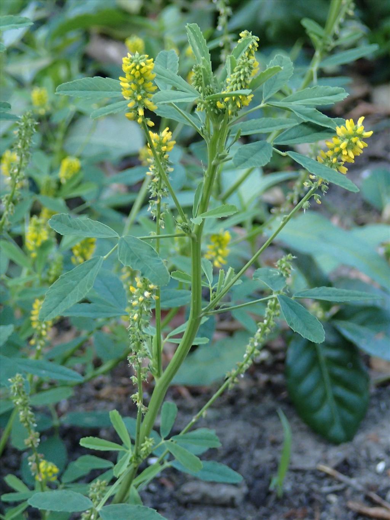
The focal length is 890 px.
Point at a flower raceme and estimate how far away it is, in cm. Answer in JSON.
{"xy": [154, 170], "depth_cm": 49.2}
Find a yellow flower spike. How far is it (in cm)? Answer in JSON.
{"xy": [138, 85], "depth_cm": 45.6}
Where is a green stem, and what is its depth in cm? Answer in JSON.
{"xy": [194, 301], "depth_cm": 50.2}
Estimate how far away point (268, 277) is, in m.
0.526
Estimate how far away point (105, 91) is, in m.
0.474
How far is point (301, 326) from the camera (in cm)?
49.7
